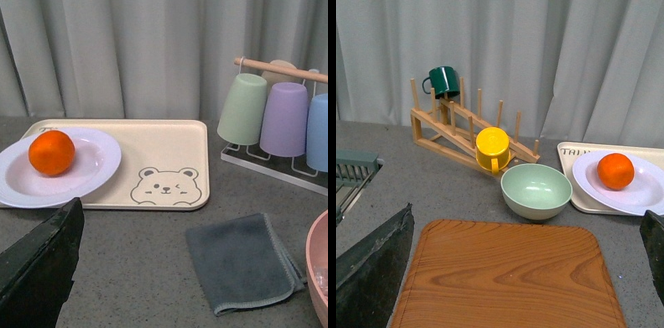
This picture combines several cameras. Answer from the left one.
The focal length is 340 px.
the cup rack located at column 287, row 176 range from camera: 57.8 cm.
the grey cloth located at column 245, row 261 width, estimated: 12.3 cm.
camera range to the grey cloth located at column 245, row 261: 42.8 cm.
